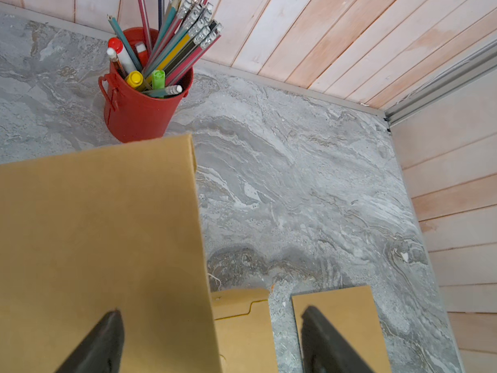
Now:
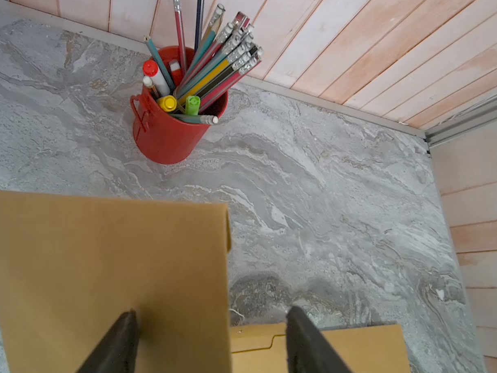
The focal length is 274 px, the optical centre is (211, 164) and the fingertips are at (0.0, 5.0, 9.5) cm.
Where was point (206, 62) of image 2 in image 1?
[169, 39]
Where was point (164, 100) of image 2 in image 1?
[130, 75]
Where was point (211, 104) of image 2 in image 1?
[178, 80]
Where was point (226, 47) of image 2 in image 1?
[187, 21]
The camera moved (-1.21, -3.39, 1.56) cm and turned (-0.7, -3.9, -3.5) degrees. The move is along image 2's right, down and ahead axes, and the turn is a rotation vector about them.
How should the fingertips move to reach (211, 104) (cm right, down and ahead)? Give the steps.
Same point in image 1: (178, 80)
Lens distortion: small, but non-square pixels can throw off triangulation
Depth ≈ 32.4 cm
Right of the camera ≈ 0.0 cm
Down from the camera ≈ -6.6 cm
From the fingertips = (right, down, depth) - fingertips = (0.0, -6.6, 32.4) - (0.0, 5.0, 9.5) = (0.0, -11.6, 22.9) cm
If I closed now, would that point be between the fingertips? no
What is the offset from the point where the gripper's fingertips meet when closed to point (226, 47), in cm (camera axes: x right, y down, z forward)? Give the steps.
Same point in image 1: (187, 21)
Lens distortion: small, but non-square pixels can throw off triangulation
Depth ≈ 25.5 cm
Right of the camera ≈ 1.4 cm
Down from the camera ≈ -10.2 cm
From the fingertips = (right, down, depth) - fingertips = (1.4, -10.2, 25.5) - (0.0, 5.0, 9.5) = (1.4, -15.2, 16.0) cm
If I closed now, would that point be between the fingertips? no
